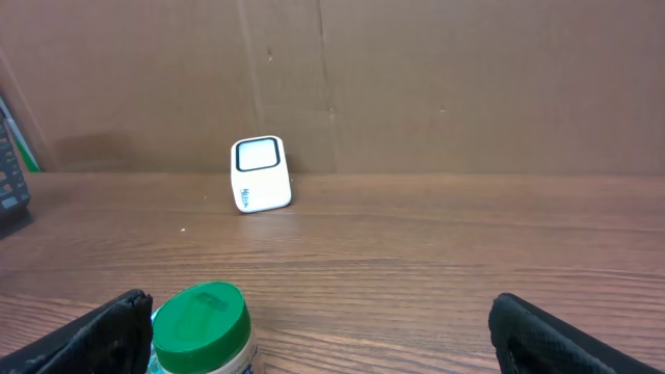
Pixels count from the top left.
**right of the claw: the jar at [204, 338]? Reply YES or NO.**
NO

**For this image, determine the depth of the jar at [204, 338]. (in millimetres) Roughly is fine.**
220

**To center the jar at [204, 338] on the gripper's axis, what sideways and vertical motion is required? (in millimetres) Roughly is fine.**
83 left, then 111 down

